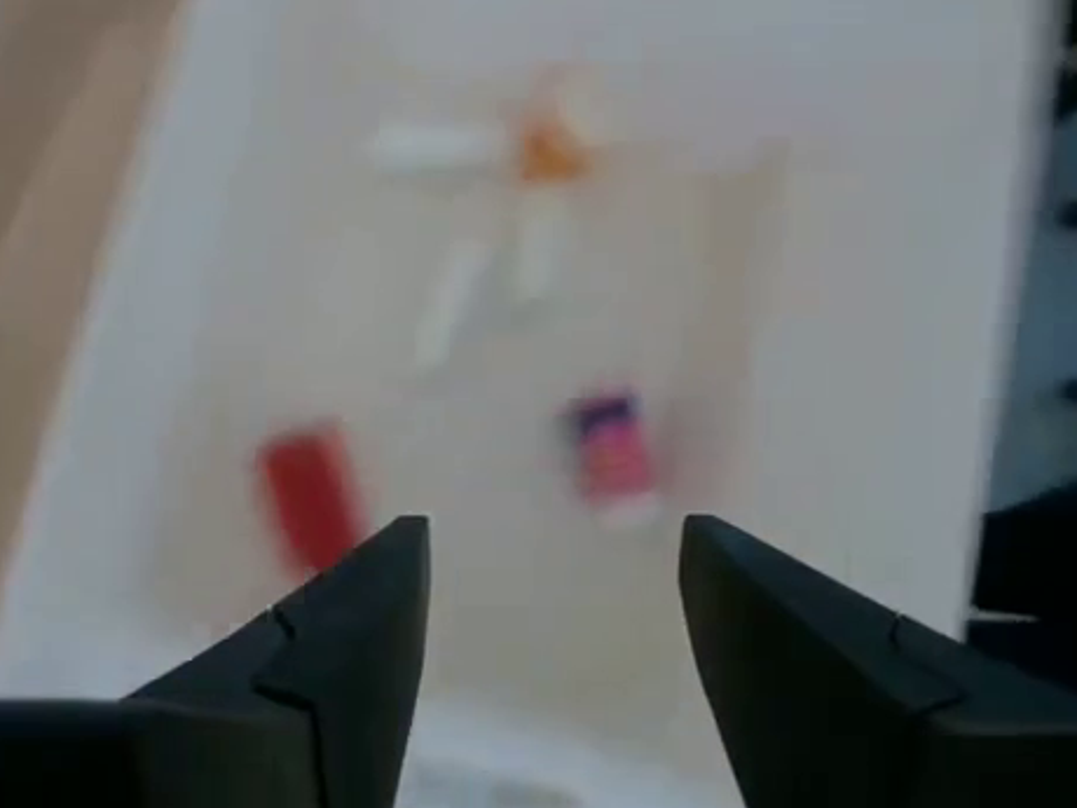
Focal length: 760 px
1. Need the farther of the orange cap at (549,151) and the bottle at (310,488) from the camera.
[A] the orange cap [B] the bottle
[A] the orange cap
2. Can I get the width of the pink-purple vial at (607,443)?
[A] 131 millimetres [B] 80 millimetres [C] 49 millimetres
[C] 49 millimetres
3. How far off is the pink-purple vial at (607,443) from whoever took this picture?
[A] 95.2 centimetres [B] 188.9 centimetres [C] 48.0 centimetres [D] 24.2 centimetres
[C] 48.0 centimetres
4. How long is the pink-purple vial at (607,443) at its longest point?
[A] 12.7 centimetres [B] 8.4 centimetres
[B] 8.4 centimetres
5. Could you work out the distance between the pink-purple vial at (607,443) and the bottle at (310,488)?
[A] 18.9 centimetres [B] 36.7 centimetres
[A] 18.9 centimetres
